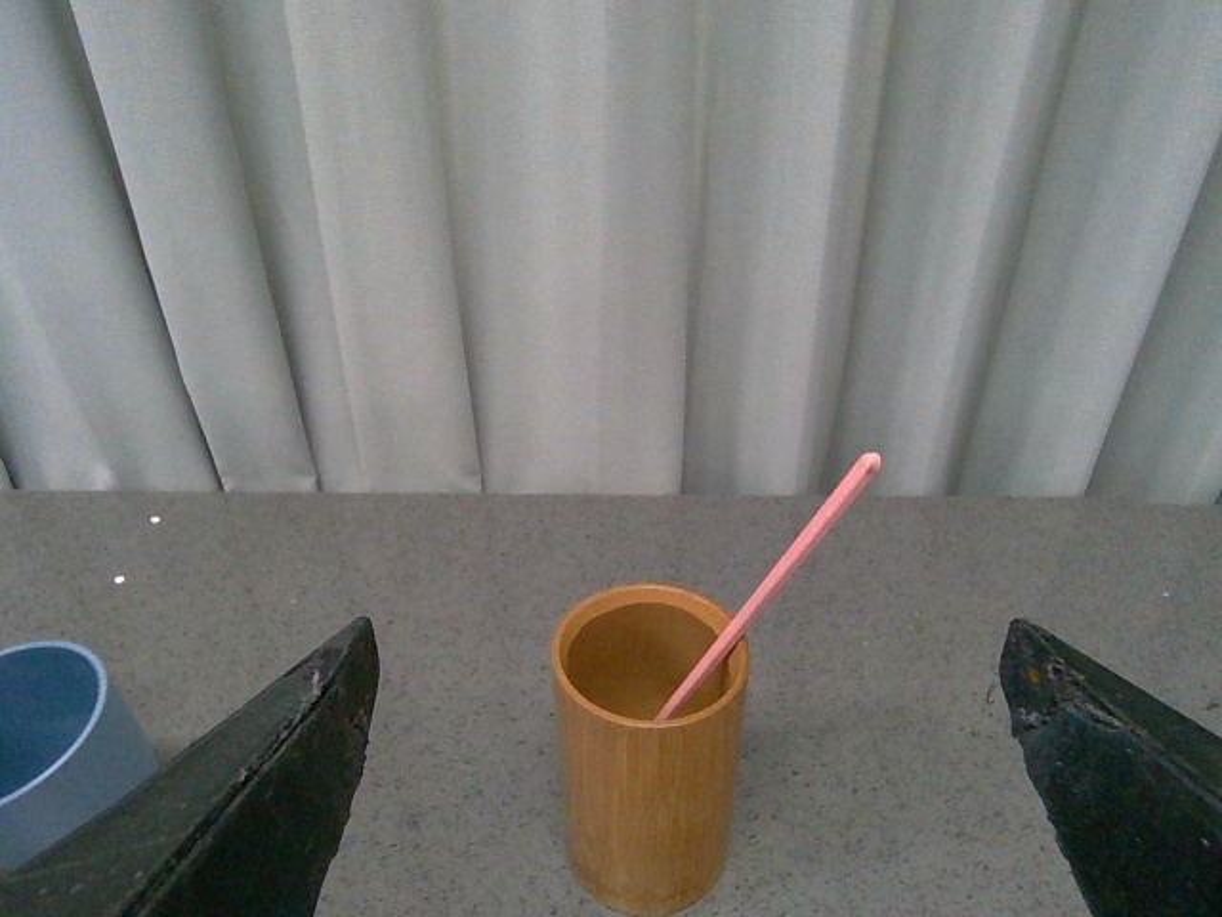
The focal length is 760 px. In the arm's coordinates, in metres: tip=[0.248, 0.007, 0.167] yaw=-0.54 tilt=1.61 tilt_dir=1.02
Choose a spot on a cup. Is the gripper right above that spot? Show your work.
Cup: pixel (646, 784)
Spot straight below the gripper: below the picture
Offset right in the picture ≈ 0.000 m
Offset up in the picture ≈ 0.122 m
Picture right, in the arm's axes = (cos(yaw), sin(yaw)) = (cos(-0.54), sin(-0.54)) = (0.858, -0.514)
Picture up, in the arm's axes = (-sin(yaw), cos(yaw)) = (0.514, 0.858)
Move = offset right × picture right + offset up × picture up = 0.000 × (0.858, -0.514) + 0.122 × (0.514, 0.858) = (0.063, 0.105) m
Target = tip + move = (0.248, 0.007) + (0.063, 0.105) = (0.311, 0.112) m
Distance to move = √(0.063² + 0.105²) = 0.122 m
Lined up (within 0.02 m)? 0.122 ≥ 0.02, so no
